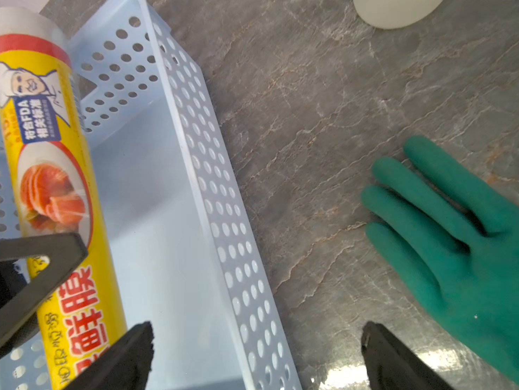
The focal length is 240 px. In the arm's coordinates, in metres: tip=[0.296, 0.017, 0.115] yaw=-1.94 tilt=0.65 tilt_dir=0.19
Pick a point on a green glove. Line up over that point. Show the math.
Green glove: at (500, 255)
Going straight down, the gripper lands at: (303, 284)
Gap right in the image ≈ 0.113 m
Gap up in the image ≈ 0.029 m
Image right, in the arm's axes = (cos(yaw), sin(yaw)) = (cos(-1.94), sin(-1.94)) = (-0.361, -0.933)
Image up, in the arm's axes = (-sin(yaw), cos(yaw)) = (0.933, -0.361)
Move = gap right * image right + gap up * image up = 0.113 * (-0.361, -0.933) + 0.029 * (0.933, -0.361) = (-0.014, -0.116) m
Target = tip + move = (0.296, 0.017) + (-0.014, -0.116) = (0.282, -0.099) m
Distance to move = sqrt((-0.014)^2 + (-0.116)^2) = 0.117 m
Lined up already (within 0.02 m)? 0.117 >= 0.02, so no
